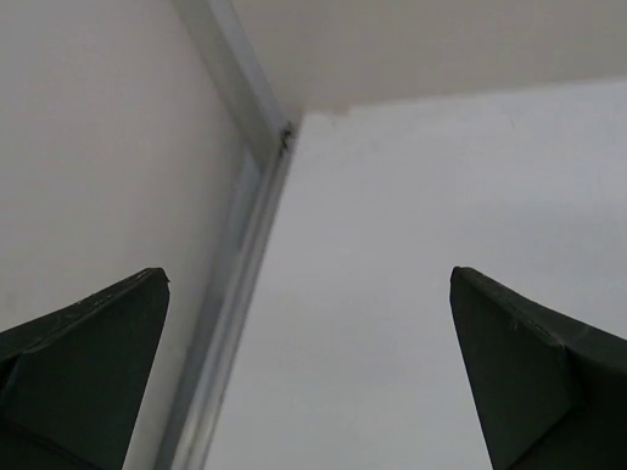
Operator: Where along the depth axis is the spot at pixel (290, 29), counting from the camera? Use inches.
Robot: approximately 23.5 inches
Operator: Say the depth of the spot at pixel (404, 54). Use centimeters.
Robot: approximately 59.7 centimeters
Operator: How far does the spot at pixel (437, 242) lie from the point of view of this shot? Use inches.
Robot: approximately 20.3 inches
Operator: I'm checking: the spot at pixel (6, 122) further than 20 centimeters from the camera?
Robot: yes
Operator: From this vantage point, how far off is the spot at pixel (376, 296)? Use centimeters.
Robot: approximately 49.9 centimeters
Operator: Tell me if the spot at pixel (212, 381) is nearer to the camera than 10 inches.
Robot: no
